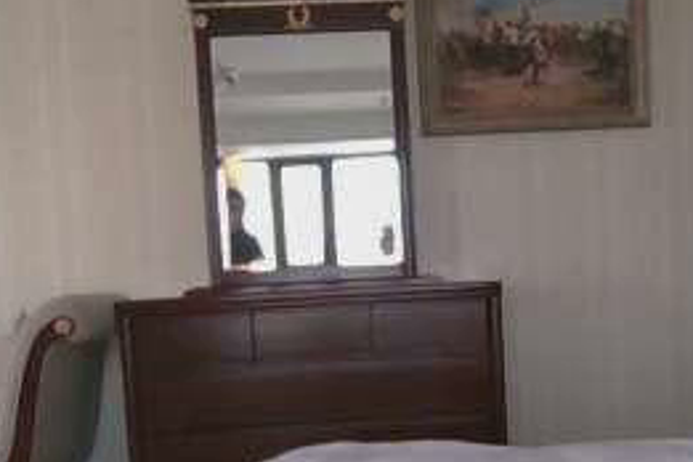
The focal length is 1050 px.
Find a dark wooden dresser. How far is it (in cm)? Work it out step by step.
Location: (240, 375)
Edges: (125, 393), (504, 363)
Size in the image = √((504 - 125)² + (393 - 363)²) = 380 px
Physical size ≈ 114.9 cm
Depth = focal length · physical size / size in the image = 1050 · 114.9 / 380 = 317.5 cm
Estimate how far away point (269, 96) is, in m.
3.515
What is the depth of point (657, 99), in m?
3.674
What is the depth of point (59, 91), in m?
3.494
